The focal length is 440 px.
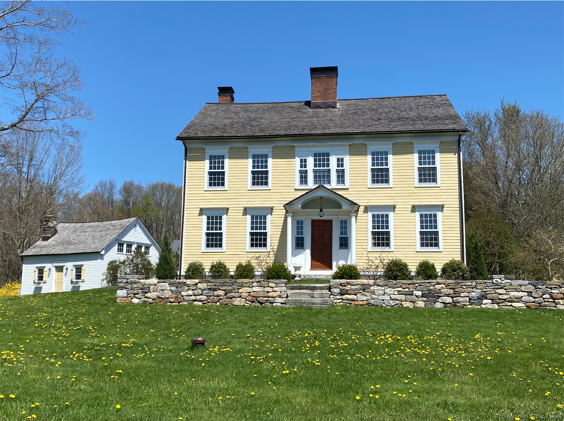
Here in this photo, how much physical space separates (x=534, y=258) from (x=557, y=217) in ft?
41.2

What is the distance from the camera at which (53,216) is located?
32344 mm

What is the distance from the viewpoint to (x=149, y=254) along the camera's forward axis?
33.4 m

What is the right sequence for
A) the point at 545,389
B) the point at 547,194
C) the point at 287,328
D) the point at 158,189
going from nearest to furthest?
the point at 545,389 → the point at 287,328 → the point at 547,194 → the point at 158,189

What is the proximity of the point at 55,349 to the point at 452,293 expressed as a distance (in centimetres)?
1089

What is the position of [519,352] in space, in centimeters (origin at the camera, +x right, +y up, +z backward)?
(446, -266, -829)

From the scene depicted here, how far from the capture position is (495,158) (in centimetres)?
3030

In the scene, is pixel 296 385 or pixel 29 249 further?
pixel 29 249

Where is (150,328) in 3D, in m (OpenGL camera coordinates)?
(-3.29, -2.95, -11.02)

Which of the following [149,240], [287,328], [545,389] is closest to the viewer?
[545,389]

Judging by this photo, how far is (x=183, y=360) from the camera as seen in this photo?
25.7 feet

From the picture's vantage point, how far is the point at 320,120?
20062 mm

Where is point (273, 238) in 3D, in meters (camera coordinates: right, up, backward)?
(-0.37, -1.18, -18.56)

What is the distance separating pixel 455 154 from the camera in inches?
712

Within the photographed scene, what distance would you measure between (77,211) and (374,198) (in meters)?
40.2

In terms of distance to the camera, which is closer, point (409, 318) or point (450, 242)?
point (409, 318)

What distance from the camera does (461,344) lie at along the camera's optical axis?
29.1 ft

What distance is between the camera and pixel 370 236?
18141 millimetres

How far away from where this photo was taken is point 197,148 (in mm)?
19453

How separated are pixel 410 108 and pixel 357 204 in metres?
6.02

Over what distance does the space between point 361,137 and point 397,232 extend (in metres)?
4.27

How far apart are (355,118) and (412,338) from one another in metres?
12.5

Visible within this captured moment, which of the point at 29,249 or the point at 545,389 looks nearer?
the point at 545,389
